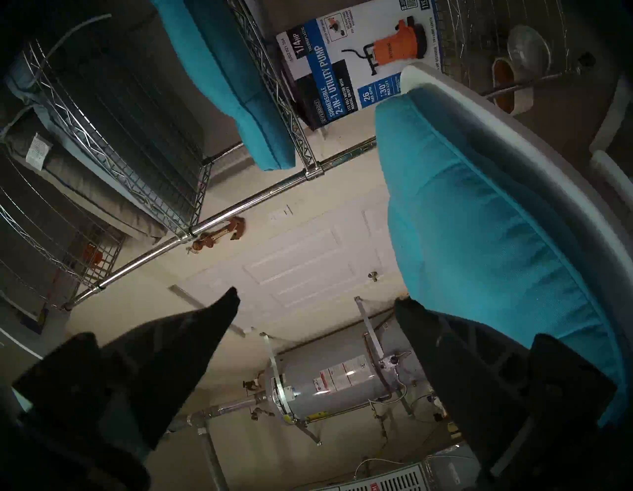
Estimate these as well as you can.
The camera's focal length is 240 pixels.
the point at (x=421, y=461) distance from lens = 118.1 cm
range offset the point at (x=252, y=324) behind the point at (x=346, y=143) = 89.1 cm
depth of the point at (x=201, y=56) = 29.1 cm
the point at (x=270, y=362) camera distance = 212.8 cm
the point at (x=334, y=13) depth estimate = 37.0 cm
the point at (x=294, y=251) range from camera = 147.2 cm
distance from the point at (x=334, y=13) to the point at (x=421, y=461) = 198.5 cm
